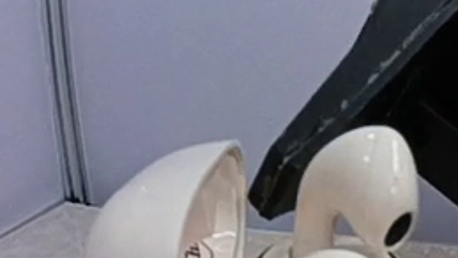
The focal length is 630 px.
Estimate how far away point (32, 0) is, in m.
0.889
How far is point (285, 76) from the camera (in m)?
0.835
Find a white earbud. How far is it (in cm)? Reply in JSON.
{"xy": [359, 181], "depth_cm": 8.2}
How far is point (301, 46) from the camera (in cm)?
82.0
